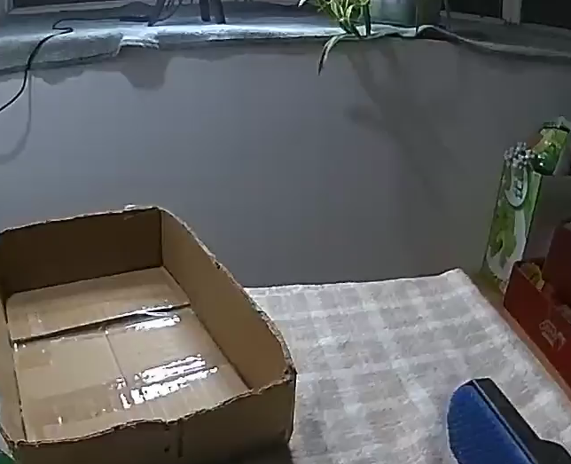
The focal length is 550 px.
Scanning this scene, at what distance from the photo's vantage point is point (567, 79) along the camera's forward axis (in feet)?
2.82

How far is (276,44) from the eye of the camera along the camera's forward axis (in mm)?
758

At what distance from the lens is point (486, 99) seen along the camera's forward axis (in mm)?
852

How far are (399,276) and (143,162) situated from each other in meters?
0.49

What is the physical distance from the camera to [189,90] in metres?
0.76

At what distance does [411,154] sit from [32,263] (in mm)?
628

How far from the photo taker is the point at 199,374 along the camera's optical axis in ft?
1.20

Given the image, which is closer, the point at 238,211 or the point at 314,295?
the point at 314,295

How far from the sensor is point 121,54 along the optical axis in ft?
2.37

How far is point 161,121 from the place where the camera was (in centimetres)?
77.3

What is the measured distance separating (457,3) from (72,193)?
1315 millimetres

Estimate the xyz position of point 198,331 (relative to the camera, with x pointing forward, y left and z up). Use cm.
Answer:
(41.5, 6.7, -7.7)

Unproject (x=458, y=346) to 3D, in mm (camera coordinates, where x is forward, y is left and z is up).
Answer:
(414, -139, -90)

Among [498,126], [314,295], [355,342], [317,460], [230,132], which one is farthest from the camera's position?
[498,126]

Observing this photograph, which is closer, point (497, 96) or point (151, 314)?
point (151, 314)

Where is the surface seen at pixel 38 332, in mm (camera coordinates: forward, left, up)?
(388, 190, -79)

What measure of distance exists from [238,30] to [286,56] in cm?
7.9

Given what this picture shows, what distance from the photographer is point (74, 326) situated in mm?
402

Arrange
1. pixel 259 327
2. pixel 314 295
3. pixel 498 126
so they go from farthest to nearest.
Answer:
pixel 498 126 > pixel 314 295 > pixel 259 327

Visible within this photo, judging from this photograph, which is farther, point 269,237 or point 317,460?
point 269,237

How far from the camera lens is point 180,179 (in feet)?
2.67

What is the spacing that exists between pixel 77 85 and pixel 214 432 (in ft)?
2.01

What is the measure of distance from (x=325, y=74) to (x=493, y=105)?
0.986 feet
